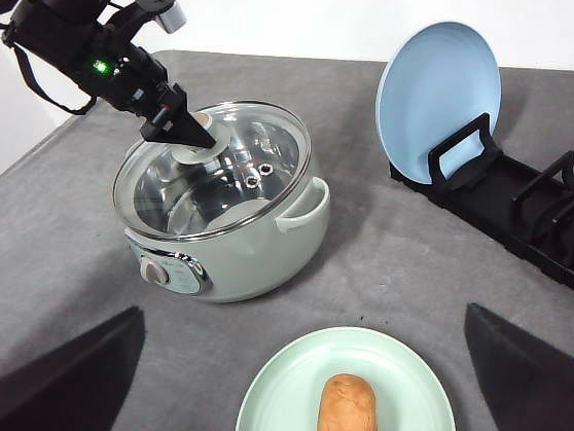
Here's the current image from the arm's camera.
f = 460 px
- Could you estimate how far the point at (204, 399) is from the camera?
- 50.1 cm
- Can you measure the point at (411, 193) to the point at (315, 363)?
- 27.3 cm
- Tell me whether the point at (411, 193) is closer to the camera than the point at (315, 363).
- no
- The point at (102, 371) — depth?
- 10.1 cm
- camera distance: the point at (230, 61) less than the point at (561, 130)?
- no
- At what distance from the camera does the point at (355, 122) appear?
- 76.6 cm
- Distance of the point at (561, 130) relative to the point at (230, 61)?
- 67.2 cm
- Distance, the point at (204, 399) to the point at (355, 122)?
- 48.2 cm
